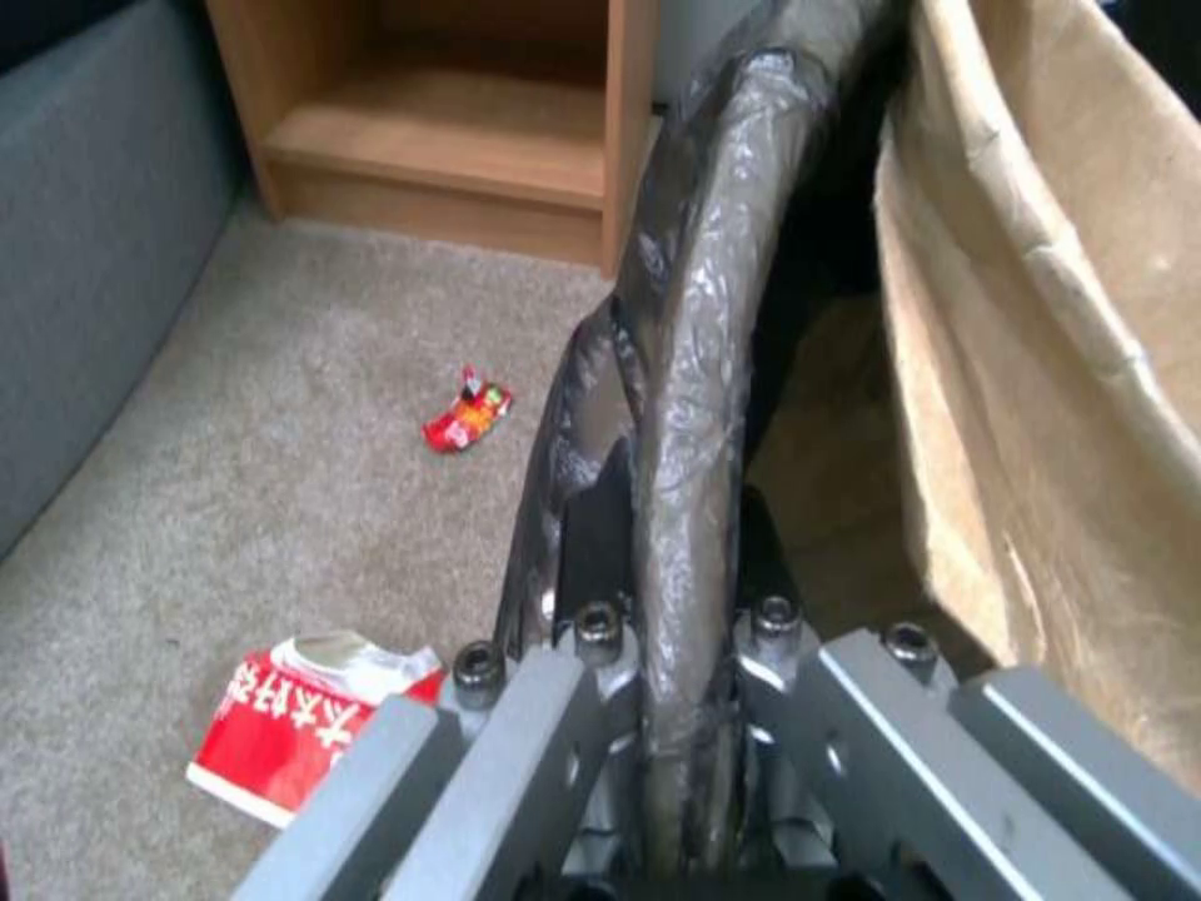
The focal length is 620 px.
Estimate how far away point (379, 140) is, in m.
0.676
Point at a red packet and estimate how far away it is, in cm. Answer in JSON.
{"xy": [308, 726], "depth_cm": 37.0}
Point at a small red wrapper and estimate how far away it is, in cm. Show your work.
Position in the image: (468, 418)
Edge pixels: (440, 452), (491, 383)
Apparent size = sqrt((491 - 440)**2 + (452 - 383)**2) = 86 px
True size ~ 7.2 cm
Distance from the camera = focal length * true size / apparent size = 620 * 7.2 / 86 = 51.9 cm
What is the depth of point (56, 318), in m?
0.445
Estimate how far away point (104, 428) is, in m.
0.496
